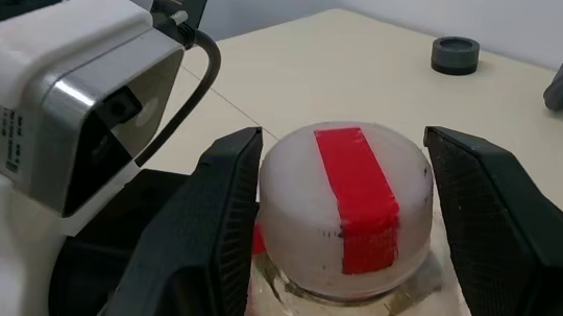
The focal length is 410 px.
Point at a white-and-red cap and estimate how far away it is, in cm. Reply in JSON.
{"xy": [346, 211], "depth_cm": 7.8}
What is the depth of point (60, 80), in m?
0.083
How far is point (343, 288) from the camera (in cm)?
8.4
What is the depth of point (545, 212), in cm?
6.3
